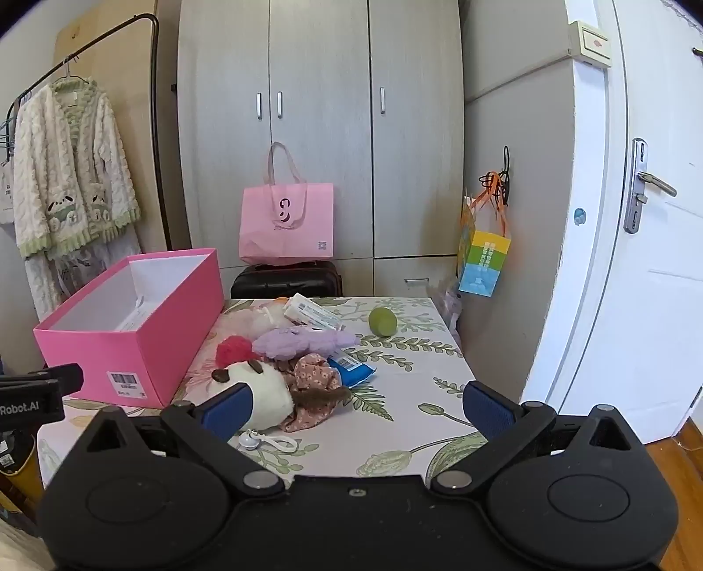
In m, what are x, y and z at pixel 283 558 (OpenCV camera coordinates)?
(-0.011, 0.037, 0.038)

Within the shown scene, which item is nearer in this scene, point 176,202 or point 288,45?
point 288,45

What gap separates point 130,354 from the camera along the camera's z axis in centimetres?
28.9

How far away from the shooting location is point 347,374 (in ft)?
1.20

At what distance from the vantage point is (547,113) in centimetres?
54.4

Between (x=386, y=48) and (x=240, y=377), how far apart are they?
1162mm

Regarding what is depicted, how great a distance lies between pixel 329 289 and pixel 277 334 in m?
0.69

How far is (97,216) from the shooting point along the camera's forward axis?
886 millimetres

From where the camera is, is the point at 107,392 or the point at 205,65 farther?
the point at 205,65

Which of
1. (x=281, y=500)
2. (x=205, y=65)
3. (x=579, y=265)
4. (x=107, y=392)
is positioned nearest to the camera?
(x=281, y=500)

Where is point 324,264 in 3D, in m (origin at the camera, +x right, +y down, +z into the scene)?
(-0.109, -0.165, 1.118)

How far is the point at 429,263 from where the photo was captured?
1.27 meters

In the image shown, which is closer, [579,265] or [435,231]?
[579,265]

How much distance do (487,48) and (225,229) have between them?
45.16 inches

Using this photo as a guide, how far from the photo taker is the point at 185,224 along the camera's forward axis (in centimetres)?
131.2

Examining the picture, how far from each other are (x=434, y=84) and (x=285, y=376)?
1.13 meters

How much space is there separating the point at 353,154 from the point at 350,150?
0.064 feet

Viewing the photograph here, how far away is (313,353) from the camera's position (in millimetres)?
365

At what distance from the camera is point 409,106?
0.98m

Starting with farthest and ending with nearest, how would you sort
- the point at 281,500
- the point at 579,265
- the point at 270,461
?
1. the point at 579,265
2. the point at 270,461
3. the point at 281,500

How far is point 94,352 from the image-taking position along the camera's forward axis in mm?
283

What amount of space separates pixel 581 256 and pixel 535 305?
16.9 cm

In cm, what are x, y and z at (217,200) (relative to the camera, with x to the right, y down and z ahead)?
(-50.5, -40.5, 107.0)
